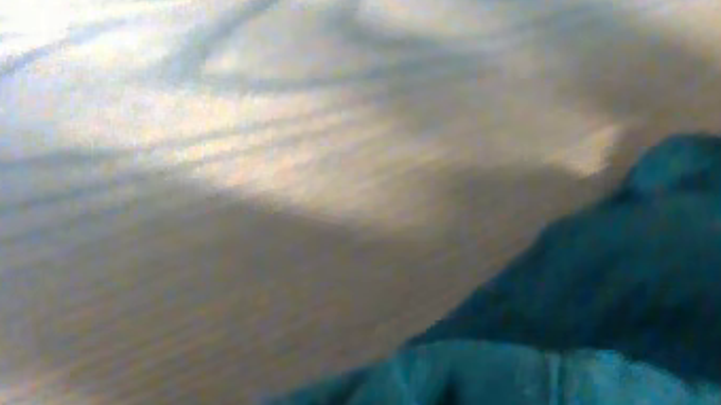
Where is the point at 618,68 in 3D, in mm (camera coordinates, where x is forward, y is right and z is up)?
(443, 171, 89)

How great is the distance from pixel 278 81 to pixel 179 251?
0.11 meters

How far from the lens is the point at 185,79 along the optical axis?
37.1cm

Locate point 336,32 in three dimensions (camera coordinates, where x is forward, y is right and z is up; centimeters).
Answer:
(40.6, -1.2, 9.5)

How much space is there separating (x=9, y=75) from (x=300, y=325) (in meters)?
0.18

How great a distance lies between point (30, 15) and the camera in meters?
0.37

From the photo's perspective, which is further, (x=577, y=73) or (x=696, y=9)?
(x=696, y=9)

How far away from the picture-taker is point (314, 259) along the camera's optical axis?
13.24 inches

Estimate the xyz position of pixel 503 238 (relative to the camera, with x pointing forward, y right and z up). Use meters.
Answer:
(0.362, 0.077, -0.019)

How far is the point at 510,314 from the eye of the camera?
11.33 inches

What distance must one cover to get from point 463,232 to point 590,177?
0.09 meters

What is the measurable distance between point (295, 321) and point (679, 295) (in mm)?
170

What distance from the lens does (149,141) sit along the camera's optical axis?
350mm

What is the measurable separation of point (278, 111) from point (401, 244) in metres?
0.10

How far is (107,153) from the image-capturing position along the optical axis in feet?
1.12

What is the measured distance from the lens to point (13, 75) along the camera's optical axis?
13.91 inches

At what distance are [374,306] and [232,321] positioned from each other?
6.4 centimetres

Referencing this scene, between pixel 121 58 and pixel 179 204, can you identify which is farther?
pixel 121 58

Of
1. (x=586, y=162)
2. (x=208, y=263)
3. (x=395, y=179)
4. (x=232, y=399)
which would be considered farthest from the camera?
(x=586, y=162)

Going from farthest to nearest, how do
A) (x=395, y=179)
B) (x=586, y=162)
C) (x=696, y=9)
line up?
(x=696, y=9) > (x=586, y=162) > (x=395, y=179)

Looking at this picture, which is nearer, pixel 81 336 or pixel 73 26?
pixel 81 336

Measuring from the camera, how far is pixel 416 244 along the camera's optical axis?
0.35m

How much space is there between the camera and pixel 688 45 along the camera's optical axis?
0.47 meters
